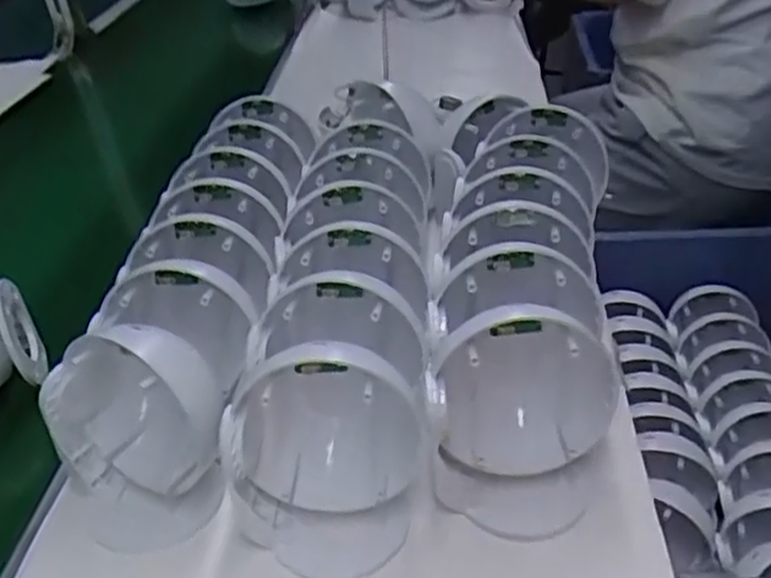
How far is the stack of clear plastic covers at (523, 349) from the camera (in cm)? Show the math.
Edge pixels: (526, 106), (523, 538)
Actual size ≈ 31.6 cm
Apparent size = √((526 - 523)² + (538 - 106)²) = 432 px
Focal length ≈ 770 px
Distance from the camera = focal length × actual size / apparent size = 770 × 31.6 / 432 = 56.3 cm
